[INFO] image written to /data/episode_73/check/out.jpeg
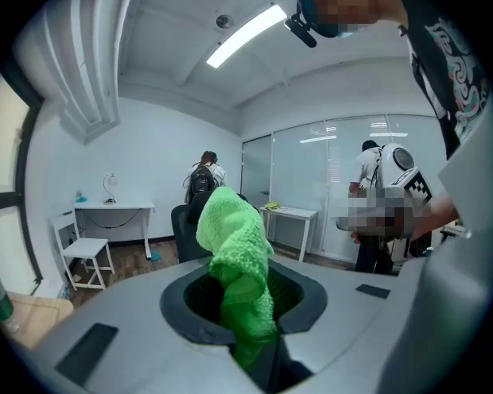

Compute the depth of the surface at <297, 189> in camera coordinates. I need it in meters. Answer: 2.24 m
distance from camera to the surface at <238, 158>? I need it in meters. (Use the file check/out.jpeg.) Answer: 3.15 m
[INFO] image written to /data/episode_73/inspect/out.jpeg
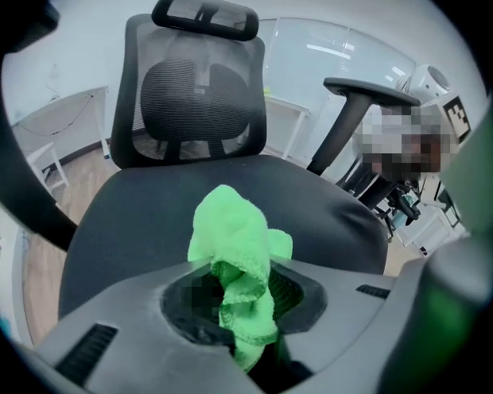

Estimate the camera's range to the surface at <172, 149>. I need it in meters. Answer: 0.30 m
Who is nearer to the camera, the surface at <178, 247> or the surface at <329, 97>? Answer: the surface at <178, 247>
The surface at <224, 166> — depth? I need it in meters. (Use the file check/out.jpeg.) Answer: 2.84 m
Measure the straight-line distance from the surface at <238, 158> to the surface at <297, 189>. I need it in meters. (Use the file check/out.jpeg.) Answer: 1.76 m
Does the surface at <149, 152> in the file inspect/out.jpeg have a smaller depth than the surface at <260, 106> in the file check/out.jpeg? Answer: yes
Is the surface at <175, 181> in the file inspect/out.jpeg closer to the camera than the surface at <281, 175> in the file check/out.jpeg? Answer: yes
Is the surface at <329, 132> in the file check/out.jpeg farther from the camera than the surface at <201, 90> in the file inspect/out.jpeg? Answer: yes
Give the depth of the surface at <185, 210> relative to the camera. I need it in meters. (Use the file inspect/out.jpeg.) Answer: 0.16 m
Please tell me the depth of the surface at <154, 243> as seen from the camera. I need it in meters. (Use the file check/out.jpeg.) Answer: 1.78 m
